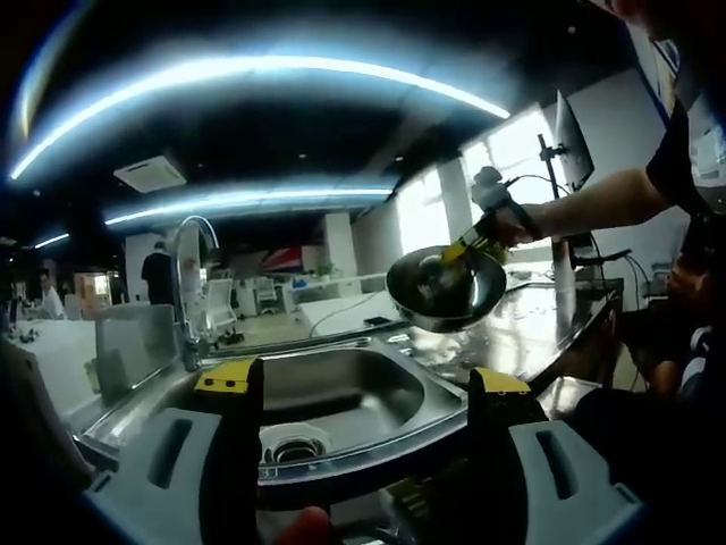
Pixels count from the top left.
**Question:** the depth at pixel <209, 206>? Round it.
**Answer:** 12 feet

**Question:** Find which of pixel <201, 370> and pixel <524, 413> lies farther from the camera.
**Answer:** pixel <201, 370>

**Question:** Say the depth of pixel <548, 348>. Round it.
**Answer:** 1 foot

**Question:** What's the distance to pixel <331, 105> from the camera position? Round it.
**Answer:** 8 feet

**Question:** Which one is more in the foreground, pixel <385, 240> or pixel <201, 154>?
**Answer:** pixel <201, 154>

**Question:** If I drew a straight line from pixel <524, 413> to pixel <385, 240>, how long would it be? Round it.
**Answer:** 18 feet

